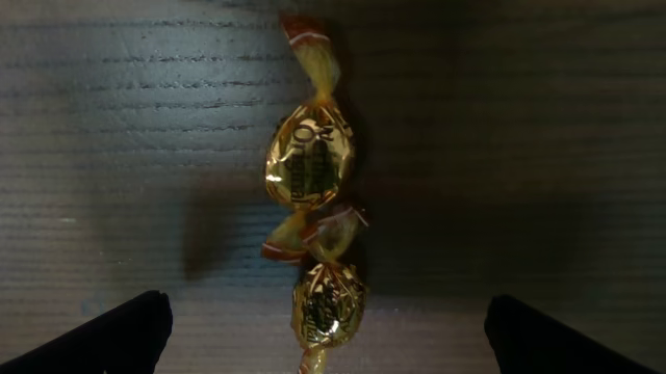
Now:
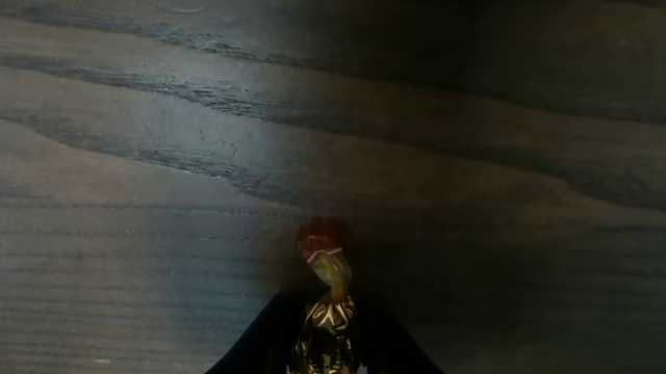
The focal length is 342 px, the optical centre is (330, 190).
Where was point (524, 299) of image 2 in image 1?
[516, 115]
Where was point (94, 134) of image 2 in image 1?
out of view
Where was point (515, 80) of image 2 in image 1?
out of view
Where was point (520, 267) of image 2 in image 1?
[511, 74]
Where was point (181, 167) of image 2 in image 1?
out of view
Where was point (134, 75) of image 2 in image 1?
out of view
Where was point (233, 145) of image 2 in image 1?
out of view
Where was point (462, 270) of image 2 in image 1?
[445, 82]
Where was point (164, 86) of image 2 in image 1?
out of view
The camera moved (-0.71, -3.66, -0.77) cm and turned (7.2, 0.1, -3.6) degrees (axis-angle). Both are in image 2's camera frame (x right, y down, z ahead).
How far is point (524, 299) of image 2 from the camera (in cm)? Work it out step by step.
In image 1: (516, 115)
Lens distortion: small
Corrected for the turn = (516, 115) rotated by (-7.2, -0.1, 3.6) degrees = (515, 171)
Parallax in y = 171 - 299 = -128 px
Pixels from centre = 171 - 190 = -19 px
Depth = (focal length * move down - pixels from centre * move ahead) / parallax = (342 * (-3.66) - (-19) * (-0.77)) / (-128) = (-1251.72 - 14.63) / (-128) = -1266.35 / (-128) = 9.9 cm
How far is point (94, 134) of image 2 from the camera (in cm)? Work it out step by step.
In image 1: out of view, so can't triangulate
Depth ≈ 8.6 cm
